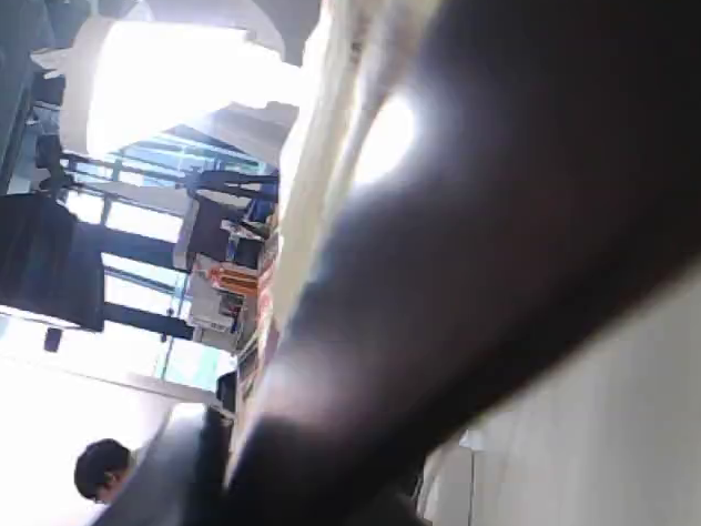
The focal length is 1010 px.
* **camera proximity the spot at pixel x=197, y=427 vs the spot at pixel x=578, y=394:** the spot at pixel x=197, y=427
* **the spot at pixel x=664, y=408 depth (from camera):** 66.4 cm
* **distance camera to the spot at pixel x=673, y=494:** 63.1 cm
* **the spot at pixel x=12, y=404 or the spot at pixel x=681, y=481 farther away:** the spot at pixel x=12, y=404
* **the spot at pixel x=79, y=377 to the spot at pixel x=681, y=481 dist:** 364.0 cm
